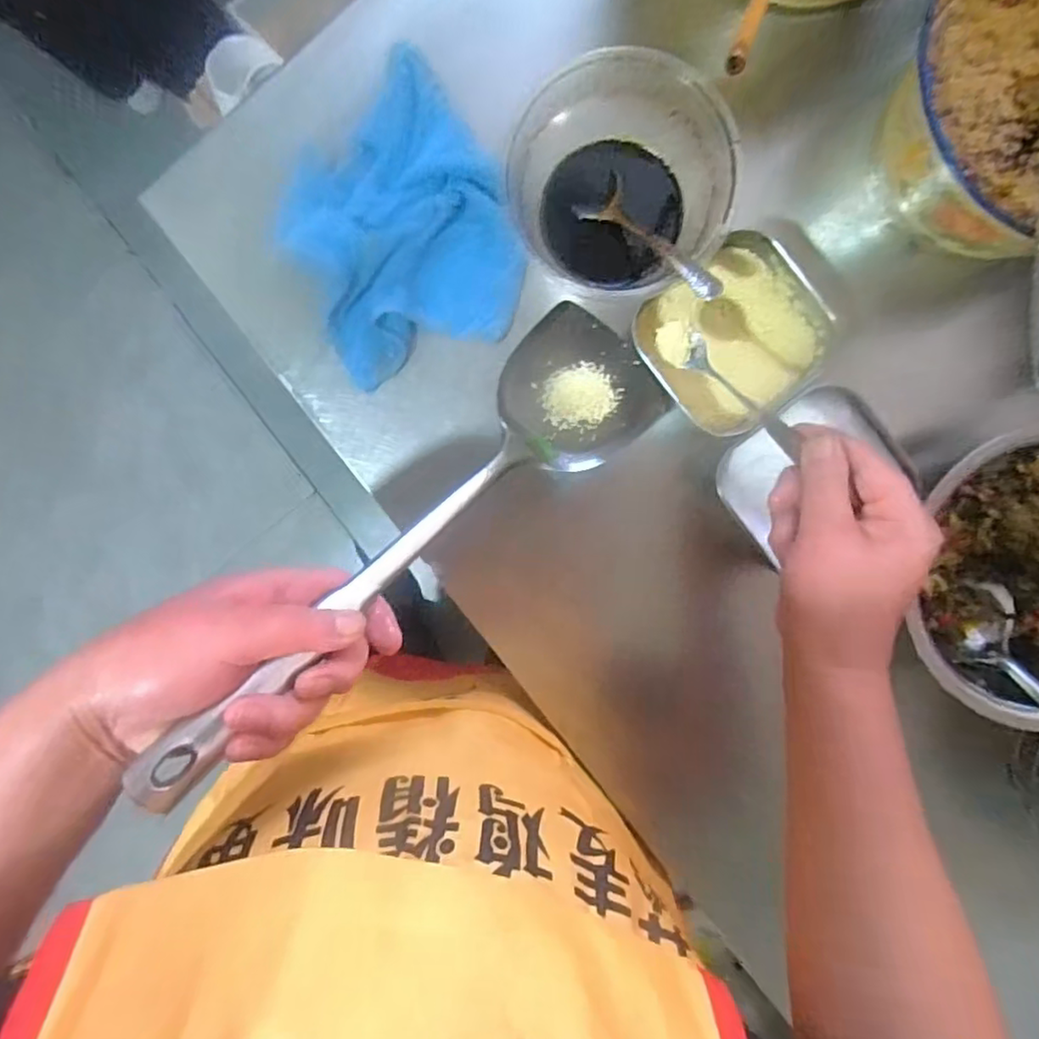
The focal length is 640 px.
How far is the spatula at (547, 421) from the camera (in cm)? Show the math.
Opposite edges: (154, 813), (628, 343)
Actual size ≈ 36.7 cm
Apparent size = sqrt((628 - 154)^2 + (813 - 343)^2) = 668 px
Depth = focal length * actual size / apparent size = 640 * 36.7 / 668 = 35.2 cm
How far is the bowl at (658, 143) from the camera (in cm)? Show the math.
Opposite edges: (618, 46), (618, 294)
Actual size ≈ 16.6 cm
Apparent size = 294 - 46 = 248 px
Depth = focal length * actual size / apparent size = 640 * 16.6 / 248 = 42.8 cm
